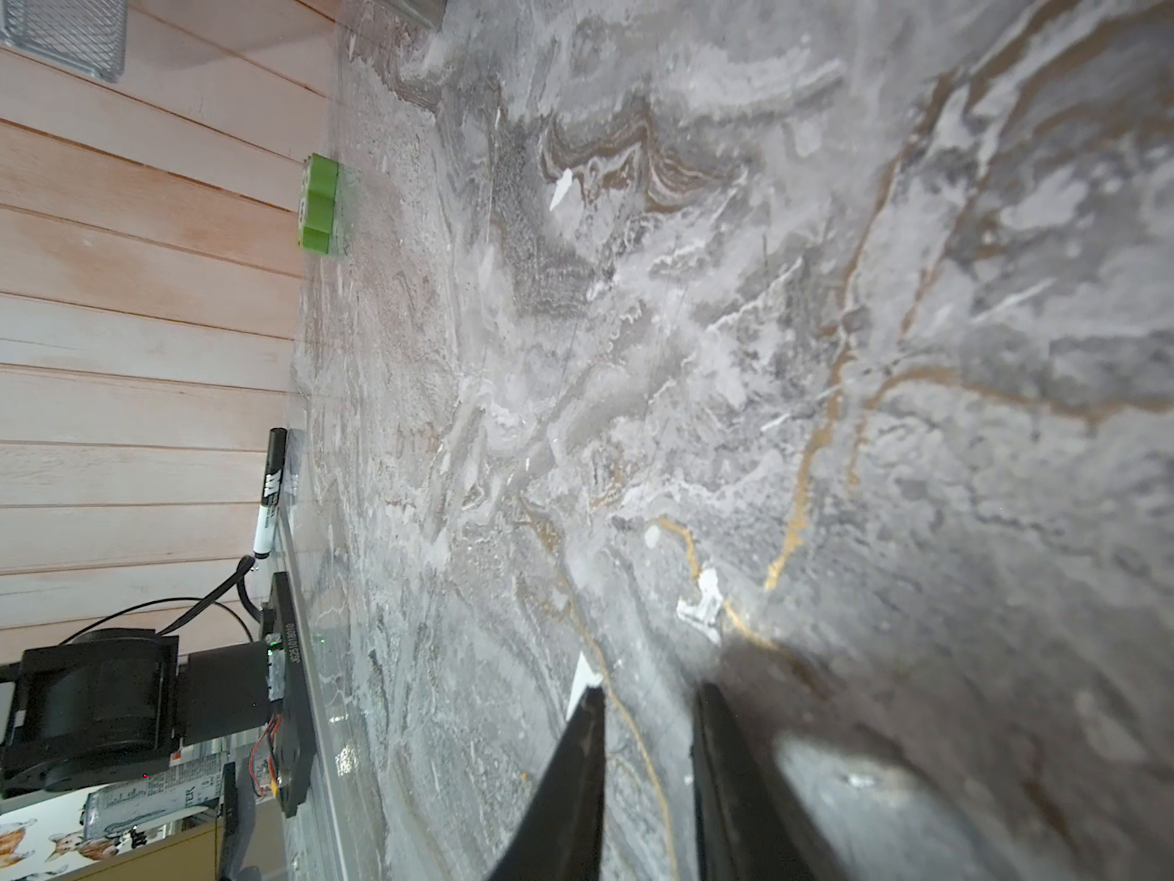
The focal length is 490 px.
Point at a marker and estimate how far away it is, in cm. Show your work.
Location: (265, 530)
Edges: (261, 559), (280, 427)
Size in pixels = sqrt((280 - 261)^2 + (559 - 427)^2) = 133 px
Actual size: about 14.7 cm
Distance from the camera = focal length * actual size / size in pixels = 490 * 14.7 / 133 = 54.2 cm
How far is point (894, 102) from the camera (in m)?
0.08
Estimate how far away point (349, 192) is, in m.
0.37
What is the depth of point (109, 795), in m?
0.66
